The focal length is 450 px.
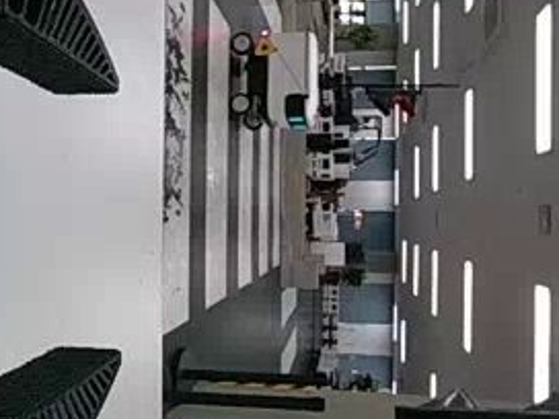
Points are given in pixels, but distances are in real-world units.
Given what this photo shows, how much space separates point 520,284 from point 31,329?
4.781 m

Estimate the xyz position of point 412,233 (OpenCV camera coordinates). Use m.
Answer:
(3.187, 0.575, 10.700)

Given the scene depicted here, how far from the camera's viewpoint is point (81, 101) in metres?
0.437

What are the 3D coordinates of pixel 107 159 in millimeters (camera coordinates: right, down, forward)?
(-185, -54, 482)

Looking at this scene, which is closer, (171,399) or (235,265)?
(171,399)

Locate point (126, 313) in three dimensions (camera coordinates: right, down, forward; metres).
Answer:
(-0.179, 0.122, 0.520)

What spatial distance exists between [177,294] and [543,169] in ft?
10.764

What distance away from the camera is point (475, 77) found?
5995mm

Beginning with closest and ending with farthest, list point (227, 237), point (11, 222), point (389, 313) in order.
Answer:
point (11, 222) → point (227, 237) → point (389, 313)

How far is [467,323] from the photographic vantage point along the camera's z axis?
20.143 ft

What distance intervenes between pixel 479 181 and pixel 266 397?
4.671 m

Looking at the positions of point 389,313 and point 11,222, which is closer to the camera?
point 11,222

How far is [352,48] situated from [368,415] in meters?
11.990

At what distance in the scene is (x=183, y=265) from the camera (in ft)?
9.008

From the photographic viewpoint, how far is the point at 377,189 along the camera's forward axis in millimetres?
12161

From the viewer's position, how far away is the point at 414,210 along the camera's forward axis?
34.893 feet

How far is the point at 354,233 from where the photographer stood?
1243.8cm

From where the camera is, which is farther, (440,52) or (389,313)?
(389,313)

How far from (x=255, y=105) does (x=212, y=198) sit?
975 mm

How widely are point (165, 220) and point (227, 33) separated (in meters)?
1.919

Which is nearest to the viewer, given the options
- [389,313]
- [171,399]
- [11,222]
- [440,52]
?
[11,222]

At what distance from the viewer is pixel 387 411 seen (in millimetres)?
2564

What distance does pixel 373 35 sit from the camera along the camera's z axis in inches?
500.24
